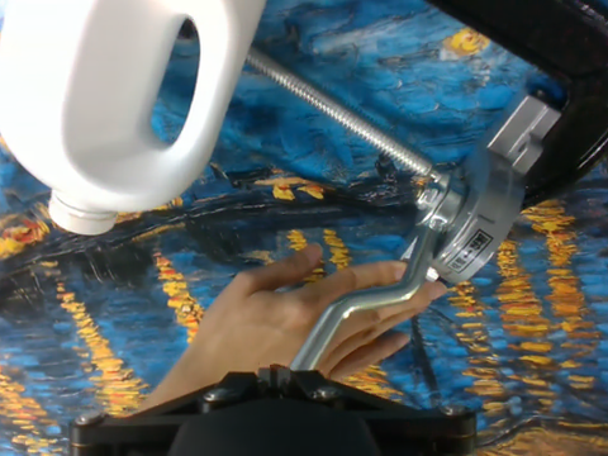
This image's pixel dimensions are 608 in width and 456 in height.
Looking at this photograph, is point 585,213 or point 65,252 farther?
point 65,252

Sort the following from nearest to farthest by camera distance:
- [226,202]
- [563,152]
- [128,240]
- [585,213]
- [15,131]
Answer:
1. [15,131]
2. [563,152]
3. [585,213]
4. [226,202]
5. [128,240]

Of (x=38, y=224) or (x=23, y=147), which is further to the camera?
(x=38, y=224)

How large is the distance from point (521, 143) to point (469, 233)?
0.07 m

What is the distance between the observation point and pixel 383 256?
42.5 cm

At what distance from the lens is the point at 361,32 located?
0.35 metres

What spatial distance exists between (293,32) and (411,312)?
203 millimetres

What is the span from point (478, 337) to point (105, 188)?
11.55 inches

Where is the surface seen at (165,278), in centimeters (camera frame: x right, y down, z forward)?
(-11.7, 4.2, 48.0)

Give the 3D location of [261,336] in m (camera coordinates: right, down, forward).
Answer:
(-0.028, 0.071, 0.373)

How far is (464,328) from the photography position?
1.444 feet

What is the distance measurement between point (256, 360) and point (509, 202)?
0.19 m

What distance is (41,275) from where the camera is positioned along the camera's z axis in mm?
509

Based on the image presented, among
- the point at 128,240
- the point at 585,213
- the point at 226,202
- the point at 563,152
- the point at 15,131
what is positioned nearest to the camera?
the point at 15,131

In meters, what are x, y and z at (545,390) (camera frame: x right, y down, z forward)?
(0.185, 0.125, 0.451)

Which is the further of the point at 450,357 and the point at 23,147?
the point at 450,357

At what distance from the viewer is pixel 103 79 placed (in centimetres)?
28.7

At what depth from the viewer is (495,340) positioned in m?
0.44

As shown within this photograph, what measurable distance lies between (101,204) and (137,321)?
0.22 m

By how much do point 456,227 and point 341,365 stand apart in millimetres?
135

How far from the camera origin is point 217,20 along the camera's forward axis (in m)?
0.28

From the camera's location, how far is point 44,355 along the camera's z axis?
22.00 inches

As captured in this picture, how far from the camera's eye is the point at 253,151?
0.41 m
